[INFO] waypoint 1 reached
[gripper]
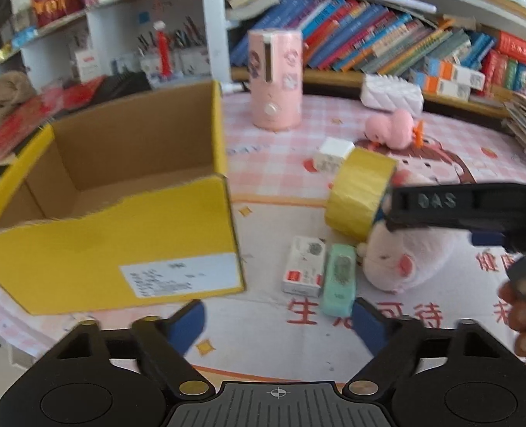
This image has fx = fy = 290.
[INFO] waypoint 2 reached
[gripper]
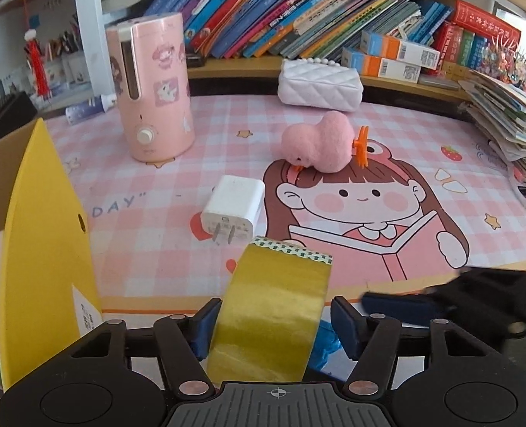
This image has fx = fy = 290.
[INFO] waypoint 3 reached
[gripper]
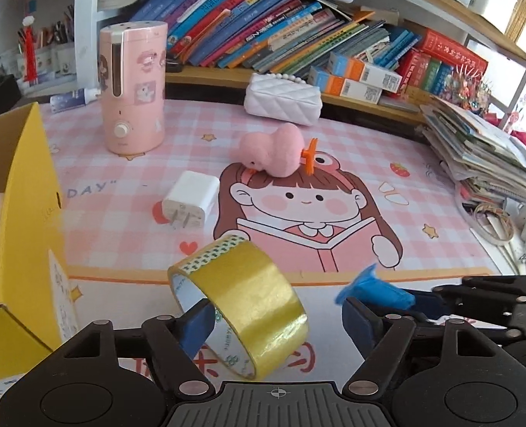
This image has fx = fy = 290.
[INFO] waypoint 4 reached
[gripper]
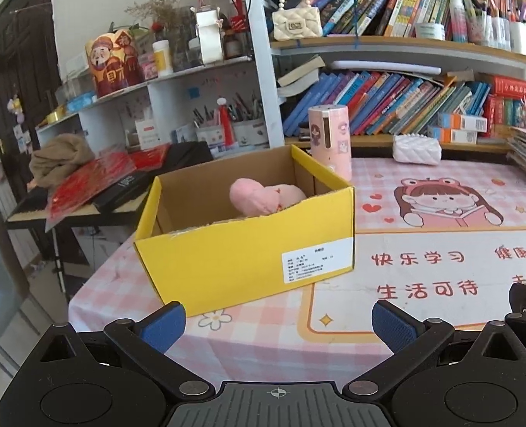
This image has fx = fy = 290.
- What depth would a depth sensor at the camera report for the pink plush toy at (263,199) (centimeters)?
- 36.4 cm.
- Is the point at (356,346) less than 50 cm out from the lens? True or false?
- True.
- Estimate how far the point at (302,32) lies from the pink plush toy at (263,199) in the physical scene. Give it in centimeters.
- 52.7 cm.
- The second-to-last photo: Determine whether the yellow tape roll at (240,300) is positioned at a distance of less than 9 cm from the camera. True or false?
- False.
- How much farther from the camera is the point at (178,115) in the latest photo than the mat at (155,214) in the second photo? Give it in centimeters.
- 76.1 cm.
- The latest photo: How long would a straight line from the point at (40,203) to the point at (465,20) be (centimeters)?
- 149.3 cm.
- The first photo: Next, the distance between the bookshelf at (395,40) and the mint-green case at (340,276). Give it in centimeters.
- 60.2 cm.
